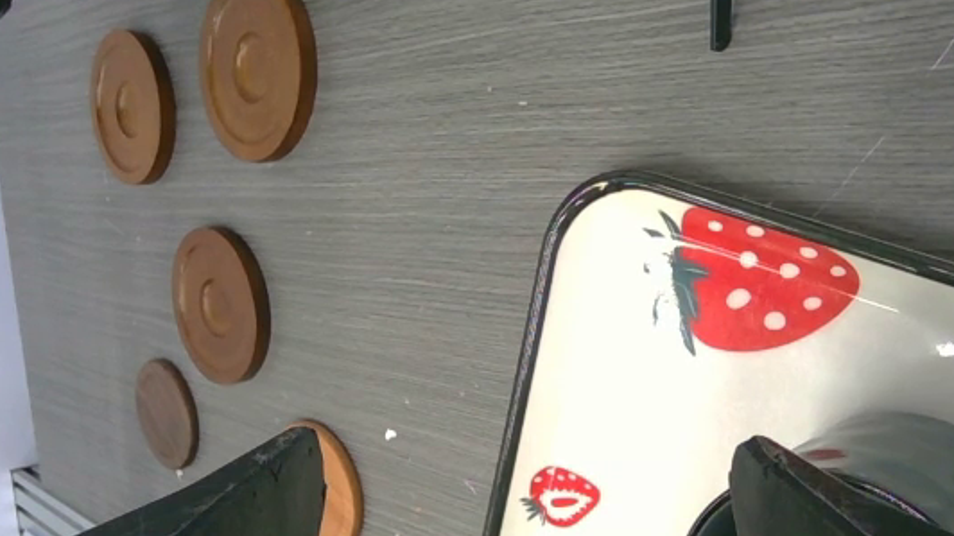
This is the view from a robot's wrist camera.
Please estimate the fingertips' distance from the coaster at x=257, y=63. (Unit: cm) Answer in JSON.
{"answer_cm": 39.9}
